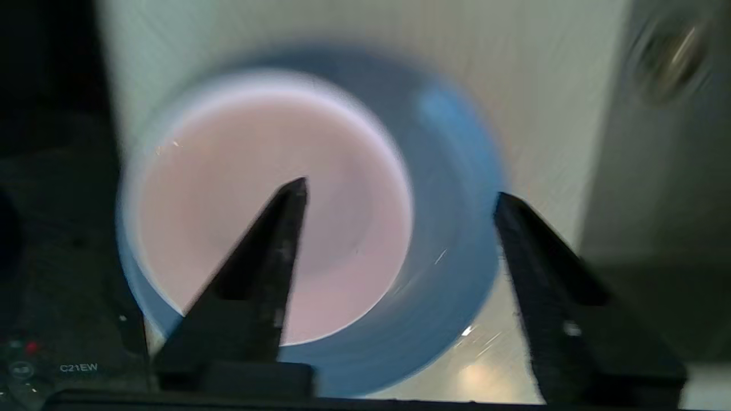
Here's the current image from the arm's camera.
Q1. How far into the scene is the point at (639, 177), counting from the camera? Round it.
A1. 0.38 meters

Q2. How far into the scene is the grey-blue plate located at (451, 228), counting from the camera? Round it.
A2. 0.24 meters

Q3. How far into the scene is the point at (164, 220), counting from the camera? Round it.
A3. 0.19 meters

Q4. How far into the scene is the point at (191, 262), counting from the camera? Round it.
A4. 0.20 meters

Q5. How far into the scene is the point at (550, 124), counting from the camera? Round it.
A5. 0.24 meters

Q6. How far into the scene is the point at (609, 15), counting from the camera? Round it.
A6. 0.23 meters

